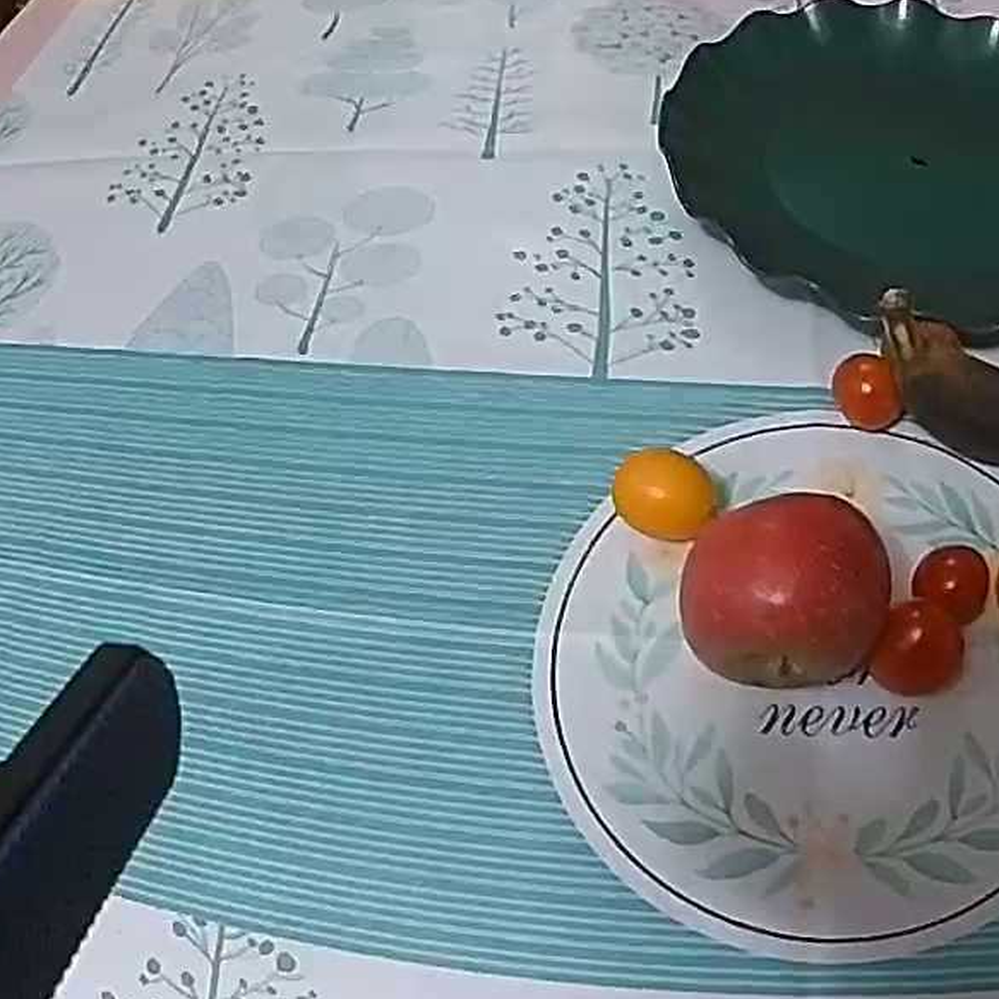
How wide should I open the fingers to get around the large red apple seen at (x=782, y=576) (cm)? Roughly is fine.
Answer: 6
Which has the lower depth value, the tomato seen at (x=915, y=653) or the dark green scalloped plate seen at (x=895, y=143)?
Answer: tomato
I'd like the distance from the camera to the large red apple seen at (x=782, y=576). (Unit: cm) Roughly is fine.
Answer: 30
